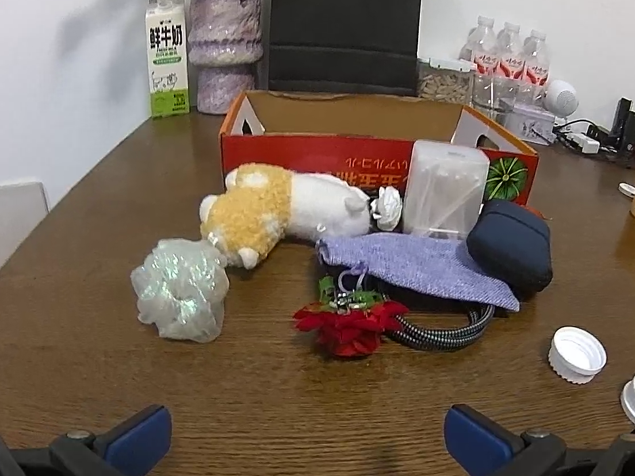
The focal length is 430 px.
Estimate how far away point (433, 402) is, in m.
0.23
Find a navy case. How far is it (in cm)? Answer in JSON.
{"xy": [511, 252], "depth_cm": 29.2}
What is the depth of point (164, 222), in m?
0.39
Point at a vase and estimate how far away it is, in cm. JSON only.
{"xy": [225, 45], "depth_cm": 61.9}
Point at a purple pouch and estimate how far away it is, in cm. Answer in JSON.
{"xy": [416, 269], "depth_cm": 28.5}
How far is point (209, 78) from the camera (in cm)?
67.3
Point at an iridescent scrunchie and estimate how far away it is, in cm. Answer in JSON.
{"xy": [180, 298], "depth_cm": 24.2}
